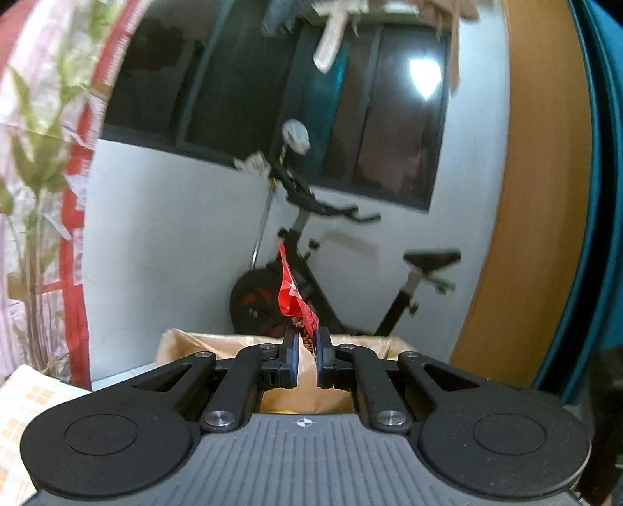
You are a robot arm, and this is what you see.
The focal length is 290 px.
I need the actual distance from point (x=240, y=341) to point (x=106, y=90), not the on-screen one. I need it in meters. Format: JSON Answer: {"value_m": 0.689}
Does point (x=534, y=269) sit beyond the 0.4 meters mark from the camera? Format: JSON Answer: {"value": true}
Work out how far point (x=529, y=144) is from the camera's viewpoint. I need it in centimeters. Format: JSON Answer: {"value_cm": 57.4}
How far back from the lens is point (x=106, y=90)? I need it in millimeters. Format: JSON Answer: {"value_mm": 497}
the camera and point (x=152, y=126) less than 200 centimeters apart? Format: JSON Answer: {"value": true}
